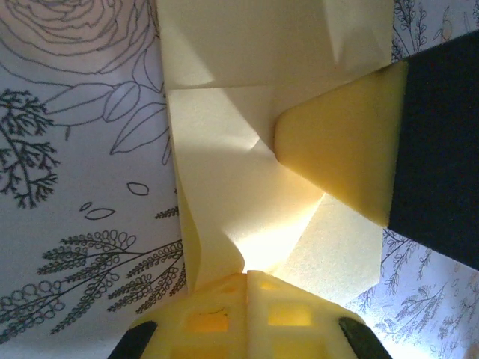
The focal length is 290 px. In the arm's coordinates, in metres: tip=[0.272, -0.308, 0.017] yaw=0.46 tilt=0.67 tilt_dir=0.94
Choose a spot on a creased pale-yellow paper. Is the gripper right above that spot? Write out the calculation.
Creased pale-yellow paper: pixel (243, 60)
Spot straight below the gripper: (244, 284)
Offset right in the image ~ 0.000 m
Offset up in the image ~ 0.069 m
Image right, in the arm's axes = (cos(yaw), sin(yaw)) = (cos(0.46), sin(0.46)) = (0.896, 0.444)
Image up, in the arm's axes = (-sin(yaw), cos(yaw)) = (-0.444, 0.896)
Move = offset right * image right + offset up * image up = 0.000 * (0.896, 0.444) + 0.069 * (-0.444, 0.896) = (-0.031, 0.062) m
Goal = tip + move = (0.272, -0.308) + (-0.031, 0.062) = (0.241, -0.246) m
Length of the move = sqrt((-0.031)**2 + 0.062**2) = 0.069 m
Lined up (within 0.02 m)? 0.069 >= 0.02, so no
